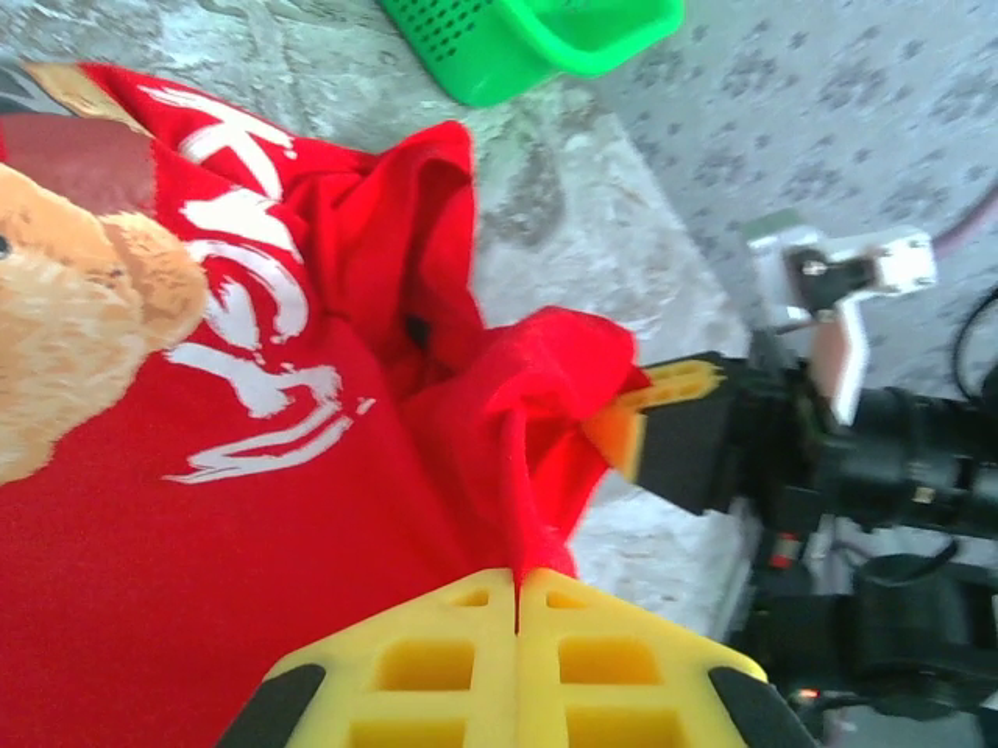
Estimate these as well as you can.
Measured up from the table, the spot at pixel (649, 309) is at 0 millimeters.
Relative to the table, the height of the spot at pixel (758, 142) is 74 millimeters.
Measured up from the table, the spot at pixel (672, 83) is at 34 millimeters.
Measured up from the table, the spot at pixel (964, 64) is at 231 millimeters.
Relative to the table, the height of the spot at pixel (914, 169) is 172 millimeters.
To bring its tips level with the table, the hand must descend 187 millimeters.
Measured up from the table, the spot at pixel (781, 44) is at 130 millimeters.
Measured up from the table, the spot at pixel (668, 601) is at 0 millimeters.
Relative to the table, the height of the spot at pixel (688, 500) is 108 millimeters.
